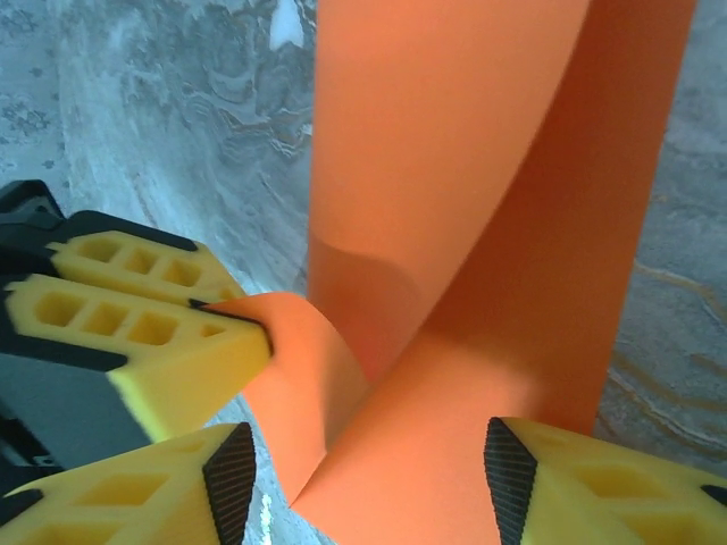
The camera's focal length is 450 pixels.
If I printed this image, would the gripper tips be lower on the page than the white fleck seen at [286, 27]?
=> yes
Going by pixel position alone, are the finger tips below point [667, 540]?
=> no
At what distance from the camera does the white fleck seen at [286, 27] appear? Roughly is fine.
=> 14 centimeters
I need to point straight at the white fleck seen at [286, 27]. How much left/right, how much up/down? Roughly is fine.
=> 3 centimeters to the left, 8 centimeters up
